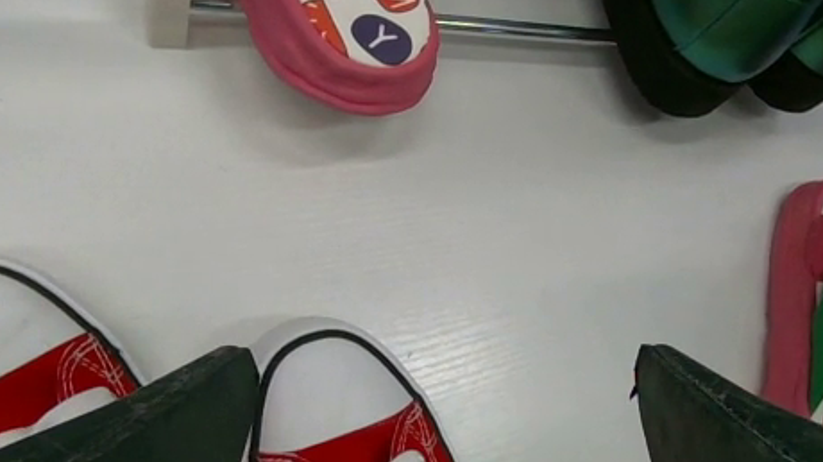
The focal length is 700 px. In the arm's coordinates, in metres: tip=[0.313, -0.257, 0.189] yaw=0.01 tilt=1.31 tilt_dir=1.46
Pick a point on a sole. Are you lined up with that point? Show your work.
Sole: pixel (664, 76)
Where the gripper would land if lowered vertically: (307, 452)
Gap right in the picture ~ 0.185 m
Gap up in the picture ~ 0.225 m
Picture right, in the arm's axes = (cos(yaw), sin(yaw)) = (cos(0.01), sin(0.01)) = (1.000, 0.010)
Picture up, in the arm's axes = (-sin(yaw), cos(yaw)) = (-0.010, 1.000)
Move = gap right * picture right + gap up * picture up = 0.185 * (1.000, 0.010) + 0.225 * (-0.010, 1.000) = (0.183, 0.227) m
Goal = tip + move = (0.313, -0.257) + (0.183, 0.227) = (0.496, -0.030) m
Distance to move = sqrt(0.183**2 + 0.227**2) = 0.292 m
Lined up (within 0.02 m)? 0.292 >= 0.02, so no
